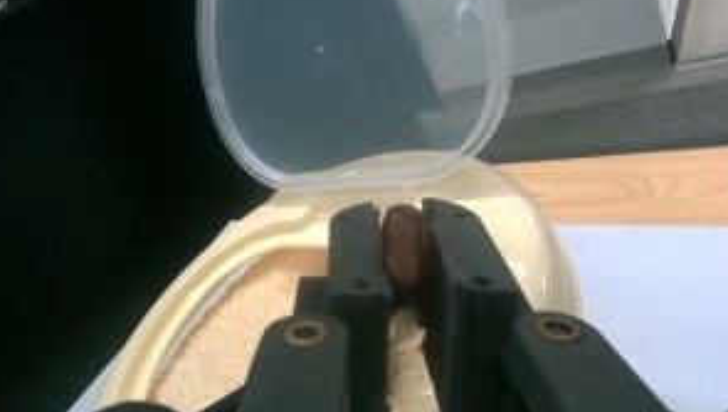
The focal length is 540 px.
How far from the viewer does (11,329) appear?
3.390ft

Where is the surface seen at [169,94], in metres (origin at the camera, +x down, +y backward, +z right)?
(-0.267, -1.282, -0.469)

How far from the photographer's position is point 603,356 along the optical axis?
0.065 meters

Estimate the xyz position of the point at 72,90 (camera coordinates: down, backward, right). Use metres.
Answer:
(-0.245, -1.116, -0.614)

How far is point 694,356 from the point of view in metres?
0.269

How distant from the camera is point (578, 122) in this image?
1.626 meters

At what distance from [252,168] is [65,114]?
1.022m

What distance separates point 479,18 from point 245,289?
165 mm

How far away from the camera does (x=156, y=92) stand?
4.123 feet

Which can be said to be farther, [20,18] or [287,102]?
[20,18]

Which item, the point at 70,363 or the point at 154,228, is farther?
the point at 154,228

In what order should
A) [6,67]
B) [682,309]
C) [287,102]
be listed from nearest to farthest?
[287,102], [682,309], [6,67]

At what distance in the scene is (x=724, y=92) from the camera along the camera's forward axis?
1421mm

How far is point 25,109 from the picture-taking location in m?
1.050

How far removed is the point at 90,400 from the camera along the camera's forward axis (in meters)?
0.506

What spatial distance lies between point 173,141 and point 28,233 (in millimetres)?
384

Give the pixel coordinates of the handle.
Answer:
[398,245]

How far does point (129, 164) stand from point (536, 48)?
131.2cm
